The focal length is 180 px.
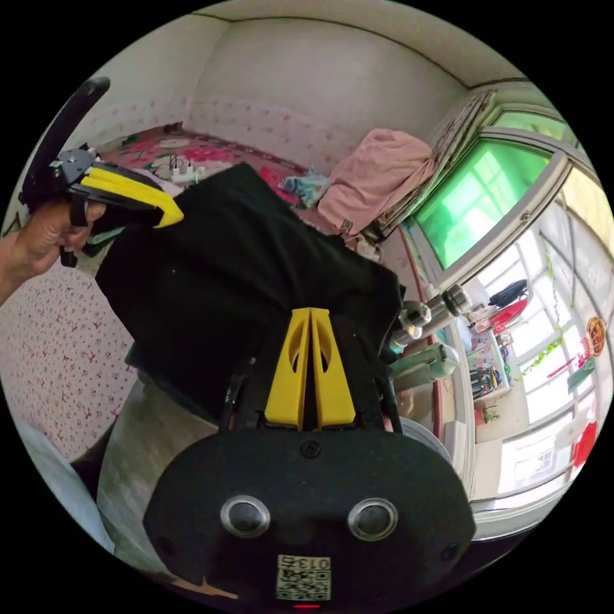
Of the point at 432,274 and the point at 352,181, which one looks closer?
the point at 432,274

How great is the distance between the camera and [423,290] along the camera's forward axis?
0.761 meters

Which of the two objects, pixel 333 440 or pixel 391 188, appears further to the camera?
pixel 391 188

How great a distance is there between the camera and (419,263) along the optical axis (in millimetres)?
923

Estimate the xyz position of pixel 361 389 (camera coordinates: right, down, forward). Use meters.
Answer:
(0.022, 0.033, 0.068)

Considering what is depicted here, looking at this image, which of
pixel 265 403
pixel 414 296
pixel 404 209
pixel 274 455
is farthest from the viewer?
pixel 404 209

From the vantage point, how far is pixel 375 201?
3.732 ft

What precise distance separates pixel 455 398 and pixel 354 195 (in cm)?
138.9

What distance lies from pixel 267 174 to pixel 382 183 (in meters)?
0.979

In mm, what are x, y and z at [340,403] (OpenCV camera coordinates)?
(13, 36, 63)

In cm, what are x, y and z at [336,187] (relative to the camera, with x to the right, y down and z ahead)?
(22.5, -94.8, 117.8)

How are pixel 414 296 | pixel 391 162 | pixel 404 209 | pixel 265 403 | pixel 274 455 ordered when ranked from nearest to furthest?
pixel 274 455, pixel 265 403, pixel 414 296, pixel 391 162, pixel 404 209

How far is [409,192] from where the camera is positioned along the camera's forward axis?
3.411 feet

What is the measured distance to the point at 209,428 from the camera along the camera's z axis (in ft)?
1.015

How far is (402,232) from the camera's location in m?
1.090

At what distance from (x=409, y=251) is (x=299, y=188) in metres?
0.877

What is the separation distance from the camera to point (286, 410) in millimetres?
61

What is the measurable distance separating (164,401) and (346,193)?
151.1cm

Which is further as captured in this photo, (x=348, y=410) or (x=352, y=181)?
(x=352, y=181)

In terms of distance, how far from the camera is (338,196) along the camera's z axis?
117.6 cm

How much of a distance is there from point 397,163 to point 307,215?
0.777 metres

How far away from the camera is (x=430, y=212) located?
120.4 cm

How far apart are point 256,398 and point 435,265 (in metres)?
1.153
